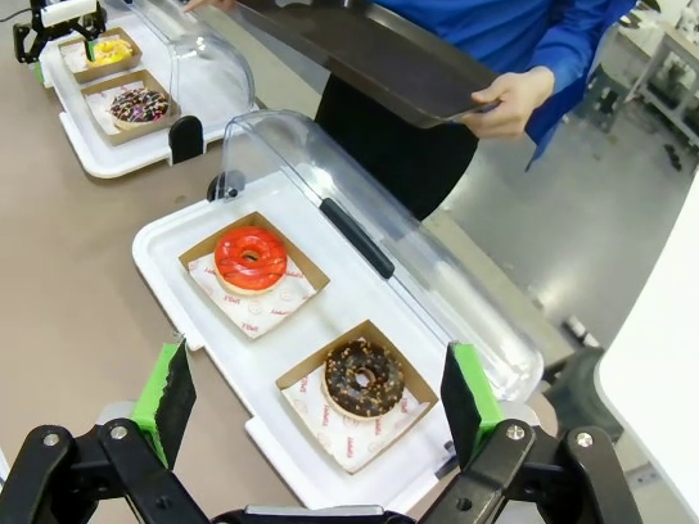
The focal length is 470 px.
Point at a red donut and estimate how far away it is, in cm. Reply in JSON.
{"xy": [251, 257], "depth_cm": 57.0}
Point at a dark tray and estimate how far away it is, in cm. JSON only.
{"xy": [416, 75], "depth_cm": 60.6}
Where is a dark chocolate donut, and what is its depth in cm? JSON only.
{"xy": [356, 362], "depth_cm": 50.5}
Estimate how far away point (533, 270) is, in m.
1.972
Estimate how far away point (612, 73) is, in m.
3.615
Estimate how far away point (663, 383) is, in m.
0.605
